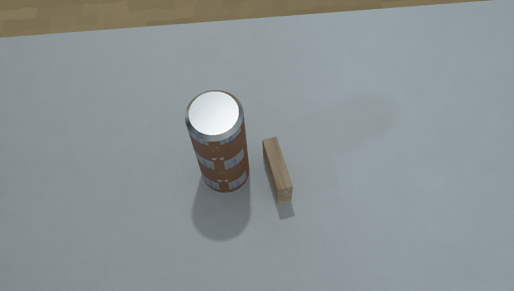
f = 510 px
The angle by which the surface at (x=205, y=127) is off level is 0 deg.
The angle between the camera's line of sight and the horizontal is 64 deg.
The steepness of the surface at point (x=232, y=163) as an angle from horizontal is 90 deg.
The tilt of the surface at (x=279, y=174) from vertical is 90 deg.
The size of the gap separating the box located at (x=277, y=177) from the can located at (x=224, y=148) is 0.7 in.
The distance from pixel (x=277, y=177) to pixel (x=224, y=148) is 3.2 in.
